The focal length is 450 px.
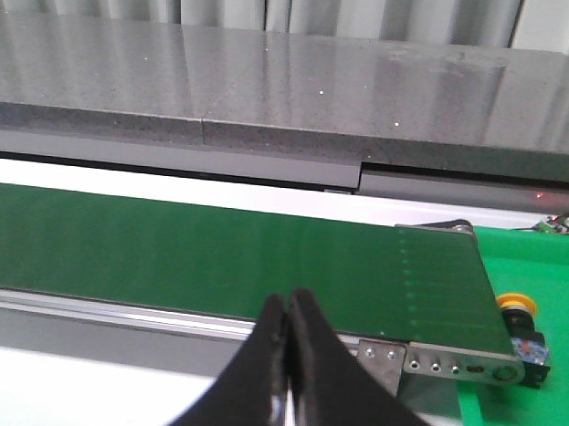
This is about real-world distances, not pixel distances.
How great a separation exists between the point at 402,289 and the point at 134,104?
470mm

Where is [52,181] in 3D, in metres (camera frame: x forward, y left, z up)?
(0.638, 0.327, 0.045)

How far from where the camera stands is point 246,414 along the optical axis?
65 millimetres

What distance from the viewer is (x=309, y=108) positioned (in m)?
0.667

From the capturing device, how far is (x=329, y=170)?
25.06 inches

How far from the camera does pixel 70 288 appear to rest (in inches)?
14.33

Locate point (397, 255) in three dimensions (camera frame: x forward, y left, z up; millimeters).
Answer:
(415, -104, -39)

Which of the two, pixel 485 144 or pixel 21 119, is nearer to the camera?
pixel 485 144

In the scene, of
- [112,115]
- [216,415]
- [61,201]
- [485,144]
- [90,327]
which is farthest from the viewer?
[112,115]

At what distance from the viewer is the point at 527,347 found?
1.240ft

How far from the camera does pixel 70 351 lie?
0.400 metres

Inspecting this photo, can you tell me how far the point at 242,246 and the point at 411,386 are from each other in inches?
7.39

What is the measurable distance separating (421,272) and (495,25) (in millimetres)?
945

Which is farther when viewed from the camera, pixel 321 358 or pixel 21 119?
pixel 21 119

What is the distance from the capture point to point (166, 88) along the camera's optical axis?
2.344 feet

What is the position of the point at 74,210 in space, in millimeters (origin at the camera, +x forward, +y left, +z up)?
(458, 212, 3)

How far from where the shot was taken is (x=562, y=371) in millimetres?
396

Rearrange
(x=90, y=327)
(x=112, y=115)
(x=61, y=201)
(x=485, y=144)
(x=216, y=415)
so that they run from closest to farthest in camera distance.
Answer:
(x=216, y=415)
(x=90, y=327)
(x=61, y=201)
(x=485, y=144)
(x=112, y=115)

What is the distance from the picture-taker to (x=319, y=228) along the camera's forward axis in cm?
44.6

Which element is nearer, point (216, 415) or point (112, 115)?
point (216, 415)

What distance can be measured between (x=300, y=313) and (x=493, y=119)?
644 mm

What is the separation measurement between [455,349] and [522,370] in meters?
0.048

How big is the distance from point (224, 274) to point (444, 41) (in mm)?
991
